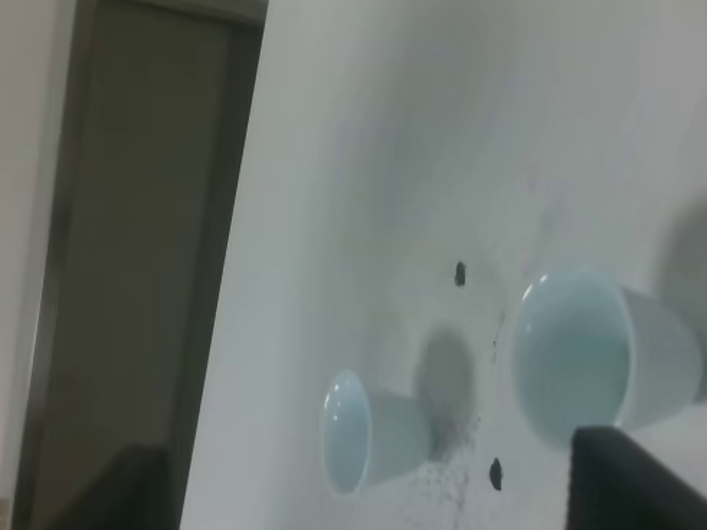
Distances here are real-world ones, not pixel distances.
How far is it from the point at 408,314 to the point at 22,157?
2.285ft

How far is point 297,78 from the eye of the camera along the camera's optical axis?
64.5cm

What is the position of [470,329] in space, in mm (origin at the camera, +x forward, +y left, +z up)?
(387, -51, -28)

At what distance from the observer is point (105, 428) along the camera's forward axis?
1.10 m

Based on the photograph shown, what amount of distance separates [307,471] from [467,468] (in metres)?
0.18

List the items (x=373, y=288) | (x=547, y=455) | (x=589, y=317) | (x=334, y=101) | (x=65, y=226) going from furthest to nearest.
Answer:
1. (x=65, y=226)
2. (x=334, y=101)
3. (x=373, y=288)
4. (x=547, y=455)
5. (x=589, y=317)

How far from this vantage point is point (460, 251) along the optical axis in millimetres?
402

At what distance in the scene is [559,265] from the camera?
1.090 feet

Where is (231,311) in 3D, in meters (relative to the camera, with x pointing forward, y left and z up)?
(0.739, 0.103, -0.040)

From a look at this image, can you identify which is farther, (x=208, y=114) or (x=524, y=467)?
(x=208, y=114)

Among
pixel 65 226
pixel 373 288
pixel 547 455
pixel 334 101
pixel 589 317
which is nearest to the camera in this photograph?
pixel 589 317

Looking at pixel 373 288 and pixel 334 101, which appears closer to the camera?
pixel 373 288

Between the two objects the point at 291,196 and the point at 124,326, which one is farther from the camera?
the point at 124,326

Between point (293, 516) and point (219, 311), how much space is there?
0.849ft

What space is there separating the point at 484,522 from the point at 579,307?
5.19 inches

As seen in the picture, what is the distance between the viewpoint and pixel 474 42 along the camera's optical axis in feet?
1.35

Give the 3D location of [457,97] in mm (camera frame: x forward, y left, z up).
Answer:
(420, -50, 80)

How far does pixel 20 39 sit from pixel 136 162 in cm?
18.1

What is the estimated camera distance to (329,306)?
540 millimetres

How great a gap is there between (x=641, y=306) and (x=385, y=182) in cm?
25.1

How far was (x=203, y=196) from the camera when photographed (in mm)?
1078

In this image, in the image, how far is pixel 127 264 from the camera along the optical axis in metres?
1.06

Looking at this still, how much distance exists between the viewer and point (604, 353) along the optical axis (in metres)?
0.28
